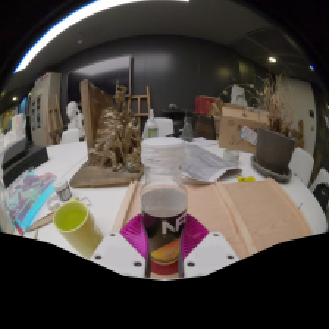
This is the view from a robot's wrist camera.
The estimated distance from the white lid near (163,145) to the spot at pixel (78,102) is 280.9 cm.
The estimated depth of the white lid near (163,145) from the camera is 9.0 cm.
From the camera's viewpoint, the closer of the spot at pixel (194,126) and the flat board near (202,209) is the flat board near (202,209).
